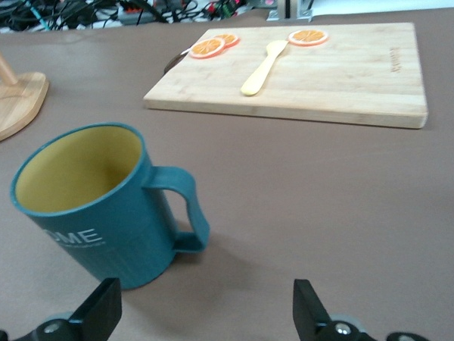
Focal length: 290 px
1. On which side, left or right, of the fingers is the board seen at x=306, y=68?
right
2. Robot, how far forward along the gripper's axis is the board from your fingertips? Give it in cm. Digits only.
23.2
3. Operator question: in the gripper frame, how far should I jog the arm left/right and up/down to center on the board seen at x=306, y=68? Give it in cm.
right by 11.5; up by 19.3
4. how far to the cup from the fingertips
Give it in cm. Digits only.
7.9
